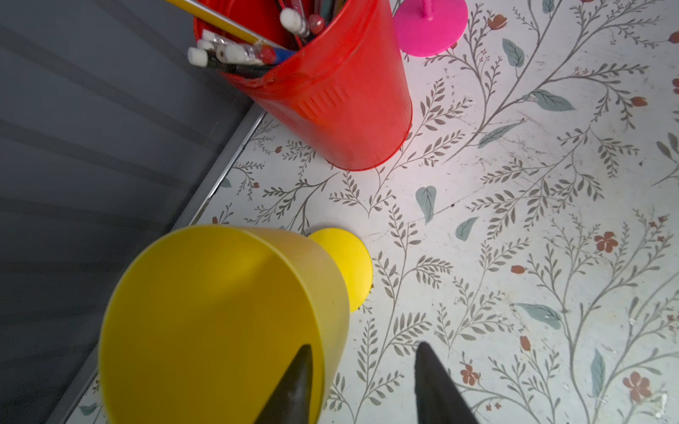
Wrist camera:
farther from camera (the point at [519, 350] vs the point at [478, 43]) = the point at [478, 43]
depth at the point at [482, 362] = 21.2 centimetres
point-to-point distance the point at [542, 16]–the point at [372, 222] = 23.4 centimetres
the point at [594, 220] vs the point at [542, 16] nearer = the point at [594, 220]
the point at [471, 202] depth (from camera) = 23.2 centimetres
